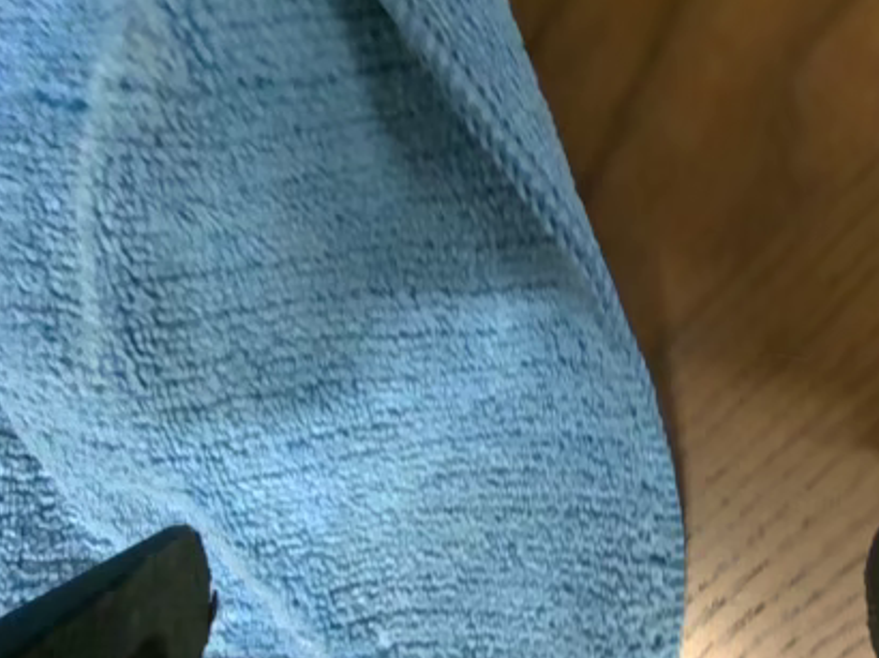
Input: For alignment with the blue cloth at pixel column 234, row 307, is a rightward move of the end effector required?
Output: no
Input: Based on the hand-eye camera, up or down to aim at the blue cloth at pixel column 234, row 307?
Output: up
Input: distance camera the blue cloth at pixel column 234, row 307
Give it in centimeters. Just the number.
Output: 11.8
